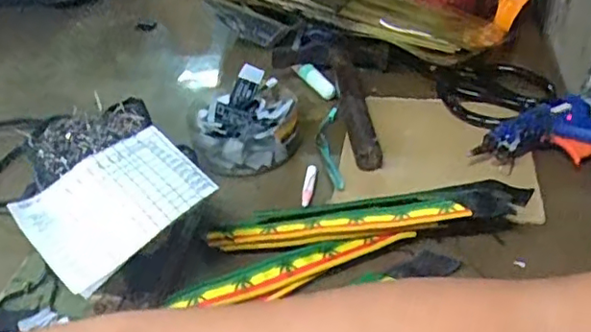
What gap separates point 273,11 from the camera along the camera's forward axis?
0.666 meters

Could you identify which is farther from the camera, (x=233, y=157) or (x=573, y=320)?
(x=233, y=157)

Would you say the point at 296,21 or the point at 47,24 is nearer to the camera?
the point at 296,21

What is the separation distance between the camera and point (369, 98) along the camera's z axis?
587mm

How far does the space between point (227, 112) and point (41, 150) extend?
0.617 ft

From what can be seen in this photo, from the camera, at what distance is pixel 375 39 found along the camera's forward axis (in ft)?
1.932

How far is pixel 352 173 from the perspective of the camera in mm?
494

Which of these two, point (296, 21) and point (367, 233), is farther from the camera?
point (296, 21)

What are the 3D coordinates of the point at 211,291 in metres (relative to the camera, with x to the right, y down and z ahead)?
(-0.056, 0.084, 0.408)

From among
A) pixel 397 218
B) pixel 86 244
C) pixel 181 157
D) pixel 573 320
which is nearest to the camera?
pixel 573 320

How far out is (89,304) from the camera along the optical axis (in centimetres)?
39.8

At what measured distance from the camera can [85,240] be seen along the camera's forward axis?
33.5 cm

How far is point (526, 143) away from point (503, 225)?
87 millimetres

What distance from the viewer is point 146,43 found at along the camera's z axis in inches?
29.87

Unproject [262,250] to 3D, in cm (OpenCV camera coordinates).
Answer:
(-2.3, 6.1, 43.3)

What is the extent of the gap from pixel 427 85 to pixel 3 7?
25.40 inches

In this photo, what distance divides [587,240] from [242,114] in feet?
0.957

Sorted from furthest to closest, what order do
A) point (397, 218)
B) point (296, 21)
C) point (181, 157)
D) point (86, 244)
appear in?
point (296, 21)
point (397, 218)
point (181, 157)
point (86, 244)

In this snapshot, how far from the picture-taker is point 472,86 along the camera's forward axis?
0.577m

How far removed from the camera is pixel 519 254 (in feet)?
1.355

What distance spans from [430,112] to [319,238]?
0.635 feet

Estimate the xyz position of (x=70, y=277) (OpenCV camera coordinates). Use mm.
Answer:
(-118, 59, 322)

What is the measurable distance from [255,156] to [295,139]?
0.038 m
